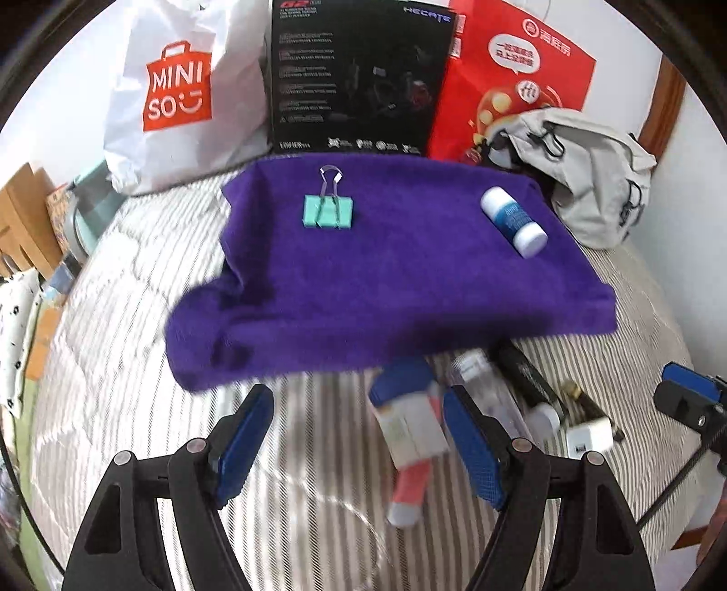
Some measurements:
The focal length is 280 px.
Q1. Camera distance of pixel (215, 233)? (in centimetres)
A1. 24 centimetres

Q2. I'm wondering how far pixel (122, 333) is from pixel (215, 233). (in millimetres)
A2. 129 millimetres

